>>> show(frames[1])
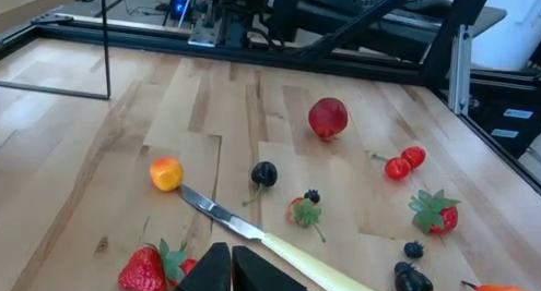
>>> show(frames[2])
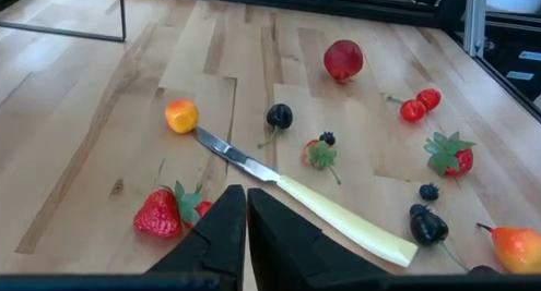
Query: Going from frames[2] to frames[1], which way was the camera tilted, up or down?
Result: Up
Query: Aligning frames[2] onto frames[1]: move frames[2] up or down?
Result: Down
